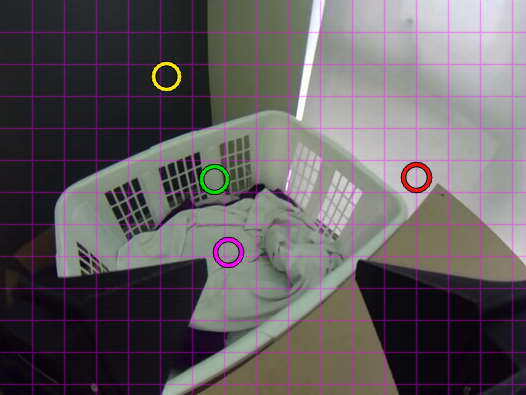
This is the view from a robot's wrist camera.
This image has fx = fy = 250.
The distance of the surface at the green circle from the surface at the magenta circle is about nineteen centimetres.
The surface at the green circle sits sixty centimetres from the camera.
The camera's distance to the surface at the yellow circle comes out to eighty-seven centimetres.
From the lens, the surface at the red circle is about forty-nine centimetres away.
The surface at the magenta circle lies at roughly fifty-one centimetres from the camera.
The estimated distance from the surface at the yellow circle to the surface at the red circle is ninety-four centimetres.
